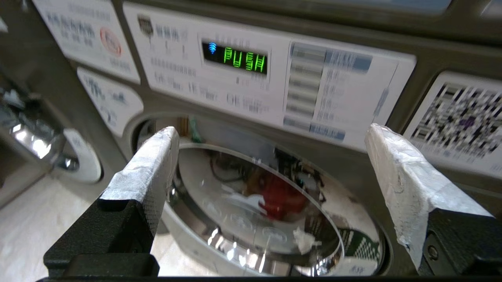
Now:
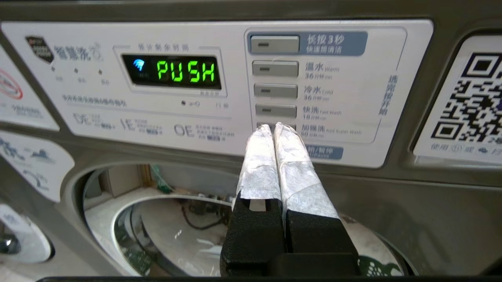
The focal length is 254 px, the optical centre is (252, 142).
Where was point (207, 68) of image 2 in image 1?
[259, 60]
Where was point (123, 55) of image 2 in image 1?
[202, 40]
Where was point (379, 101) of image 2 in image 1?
[374, 105]
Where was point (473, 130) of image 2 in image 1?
[441, 137]
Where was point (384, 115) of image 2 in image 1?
[376, 116]
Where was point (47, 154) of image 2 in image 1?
[124, 98]
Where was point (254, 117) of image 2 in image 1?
[285, 100]
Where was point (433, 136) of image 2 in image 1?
[411, 138]
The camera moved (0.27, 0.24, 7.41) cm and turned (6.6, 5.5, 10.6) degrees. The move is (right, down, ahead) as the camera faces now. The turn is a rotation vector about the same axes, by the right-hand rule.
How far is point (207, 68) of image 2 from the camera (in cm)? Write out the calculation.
Same point in image 1: (259, 60)
Lens distortion: small
Corrected for the turn = (259, 60) rotated by (-6.6, -5.5, -10.6) degrees = (223, 93)
Disparity in y = 93 - 68 = 25 px
Pixels from centre = 93 - 142 = -49 px
Depth = (focal length * move down - pixels from centre * move ahead) / disparity = (254 * 0.24 - (-49) * 7.41) / 25 = (60.96 - (-363.09)) / 25 = 424.05 / 25 = 17.0 cm
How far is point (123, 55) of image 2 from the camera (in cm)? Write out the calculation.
Same point in image 1: (202, 40)
Lens distortion: small
Corrected for the turn = (202, 40) rotated by (-6.6, -5.5, -10.6) degrees = (163, 83)
Disparity in x = 163 - 123 = 40 px
Pixels from centre = 163 - 252 = -89 px
Depth = (focal length * move right - pixels from centre * move ahead) / disparity = (254 * 0.27 - (-89) * 7.41) / 40 = (68.58 - (-659.49)) / 40 = 728.07 / 40 = 18.2 cm
